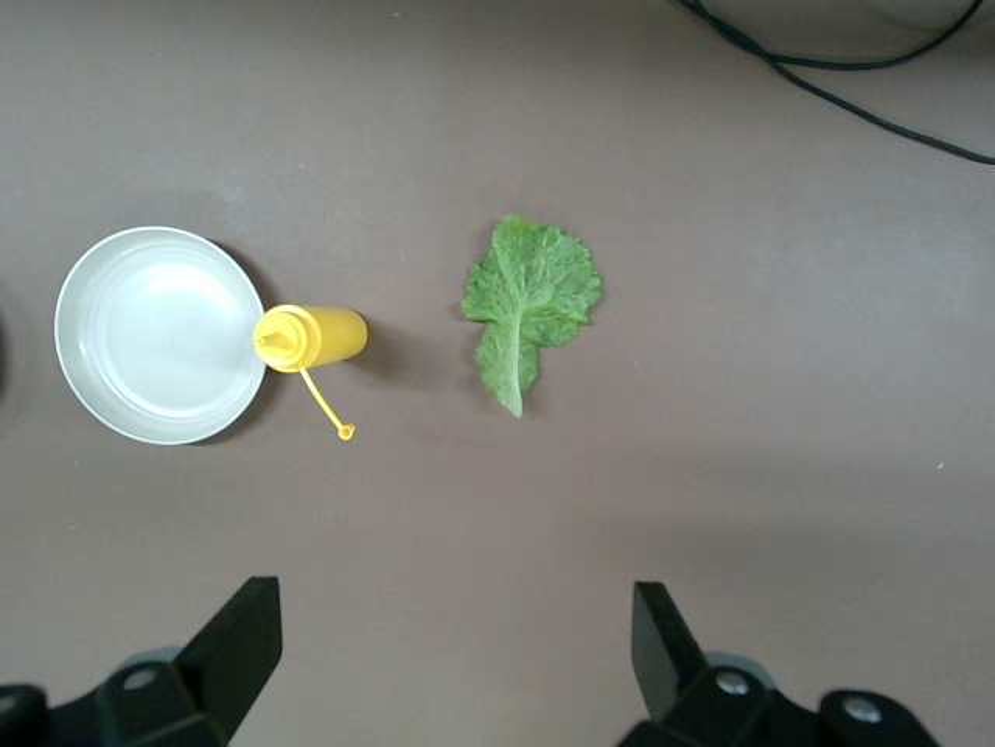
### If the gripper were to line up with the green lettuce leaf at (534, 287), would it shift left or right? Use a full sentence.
Horizontally, the green lettuce leaf at (534, 287) is offset from the gripper to the right.

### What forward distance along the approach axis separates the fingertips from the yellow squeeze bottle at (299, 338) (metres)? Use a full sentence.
The fingertips would come level with the yellow squeeze bottle at (299, 338) after a forward move of 0.259 m.

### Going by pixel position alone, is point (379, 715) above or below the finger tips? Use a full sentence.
Point (379, 715) appears below the finger tips in the picture.

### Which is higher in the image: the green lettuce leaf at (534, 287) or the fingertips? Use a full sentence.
In the image, the green lettuce leaf at (534, 287) appears higher than the fingertips.

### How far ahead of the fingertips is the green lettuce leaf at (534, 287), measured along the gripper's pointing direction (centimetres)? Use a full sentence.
The axial distance from the jaws to the green lettuce leaf at (534, 287) is 38.4 cm.

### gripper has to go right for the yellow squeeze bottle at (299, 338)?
no

